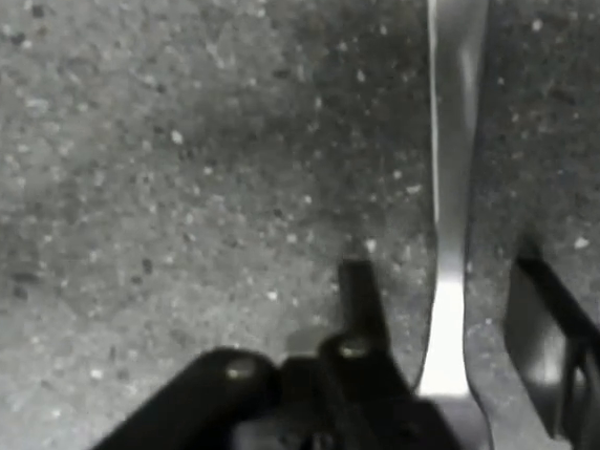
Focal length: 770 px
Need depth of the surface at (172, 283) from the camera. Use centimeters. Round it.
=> 17
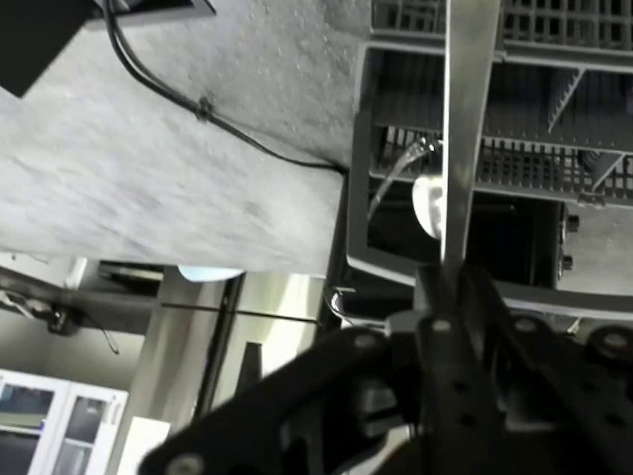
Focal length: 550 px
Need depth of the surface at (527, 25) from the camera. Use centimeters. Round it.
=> 27
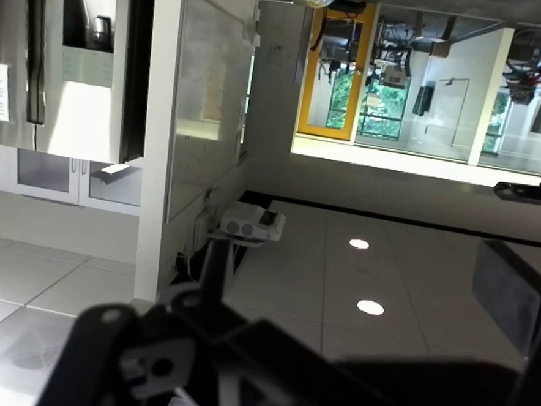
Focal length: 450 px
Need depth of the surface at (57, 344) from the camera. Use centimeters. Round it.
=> 247
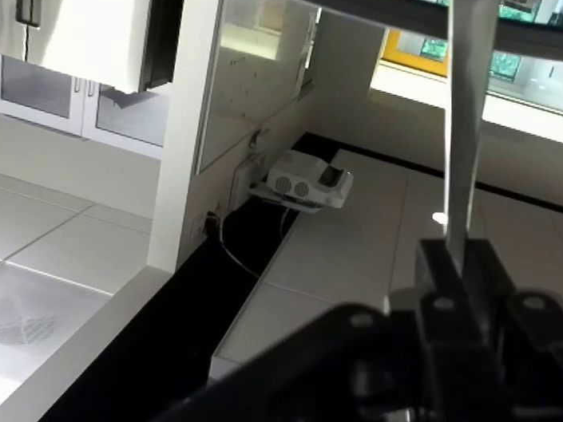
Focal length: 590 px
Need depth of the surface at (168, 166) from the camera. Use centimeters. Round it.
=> 263
